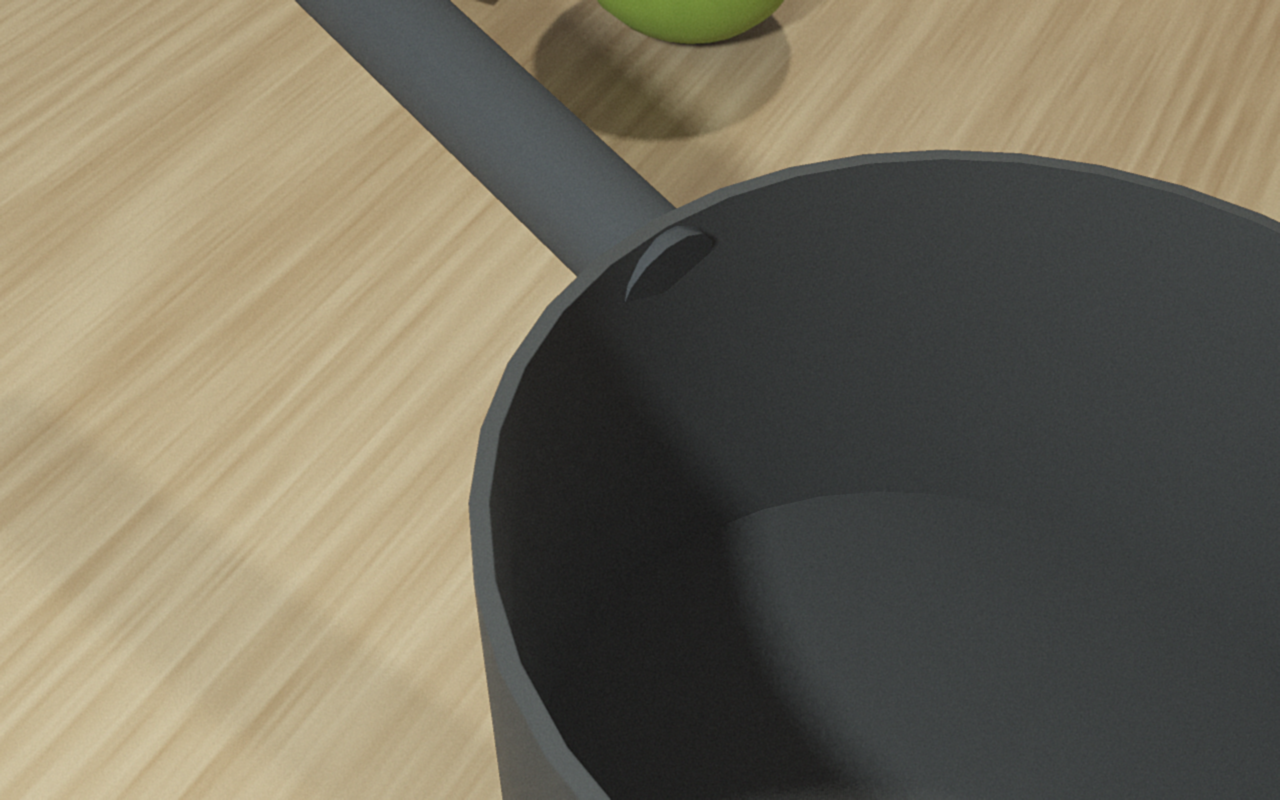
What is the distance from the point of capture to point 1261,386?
0.287m

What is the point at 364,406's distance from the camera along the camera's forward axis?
14.35 inches

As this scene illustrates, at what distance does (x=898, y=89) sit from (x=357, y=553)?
23.2 cm

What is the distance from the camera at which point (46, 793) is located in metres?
0.290

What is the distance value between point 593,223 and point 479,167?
0.029 m

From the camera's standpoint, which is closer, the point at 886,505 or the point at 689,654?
the point at 689,654

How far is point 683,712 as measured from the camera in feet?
0.990

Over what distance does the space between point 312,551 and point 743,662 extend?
0.322 feet

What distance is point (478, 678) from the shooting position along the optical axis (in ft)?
1.021

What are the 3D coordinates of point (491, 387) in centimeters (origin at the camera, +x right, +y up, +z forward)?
(-3.6, 0.3, 37.0)

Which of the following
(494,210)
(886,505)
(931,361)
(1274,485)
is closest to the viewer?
(1274,485)

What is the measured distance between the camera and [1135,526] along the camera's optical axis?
327 mm

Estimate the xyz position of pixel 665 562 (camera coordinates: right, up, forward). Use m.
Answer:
(0.006, -0.035, 0.328)

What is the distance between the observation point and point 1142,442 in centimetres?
31.3

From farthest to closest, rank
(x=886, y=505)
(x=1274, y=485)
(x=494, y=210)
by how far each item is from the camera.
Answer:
(x=494, y=210), (x=886, y=505), (x=1274, y=485)

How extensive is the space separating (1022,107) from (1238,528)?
0.191 m

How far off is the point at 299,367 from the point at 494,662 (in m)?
0.186

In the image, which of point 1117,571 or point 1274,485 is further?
point 1117,571

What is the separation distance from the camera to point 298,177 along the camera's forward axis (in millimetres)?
427

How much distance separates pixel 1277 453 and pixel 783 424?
0.319 feet

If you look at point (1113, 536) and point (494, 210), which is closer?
point (1113, 536)

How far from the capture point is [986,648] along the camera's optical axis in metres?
0.314

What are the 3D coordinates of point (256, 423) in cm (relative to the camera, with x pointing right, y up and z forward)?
(-9.1, -0.6, 36.0)
